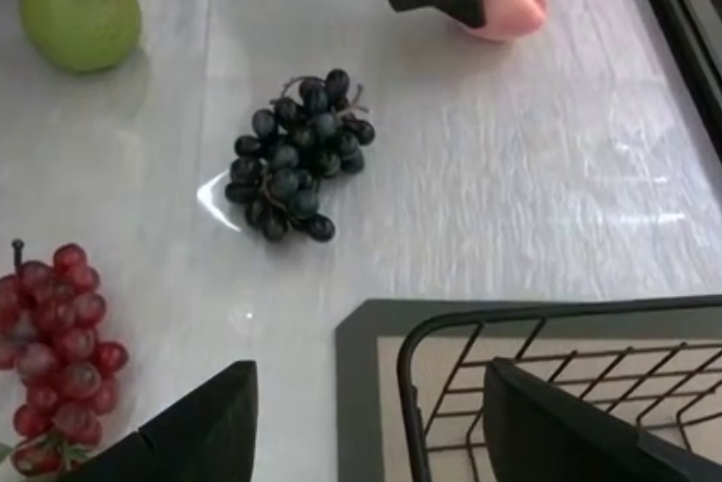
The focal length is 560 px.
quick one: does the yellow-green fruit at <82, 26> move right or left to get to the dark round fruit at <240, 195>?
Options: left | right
right
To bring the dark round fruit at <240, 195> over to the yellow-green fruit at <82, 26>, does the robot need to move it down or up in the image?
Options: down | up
up
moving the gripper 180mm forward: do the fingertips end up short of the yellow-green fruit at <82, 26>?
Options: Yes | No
Yes
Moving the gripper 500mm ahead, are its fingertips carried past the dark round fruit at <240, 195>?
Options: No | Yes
Yes
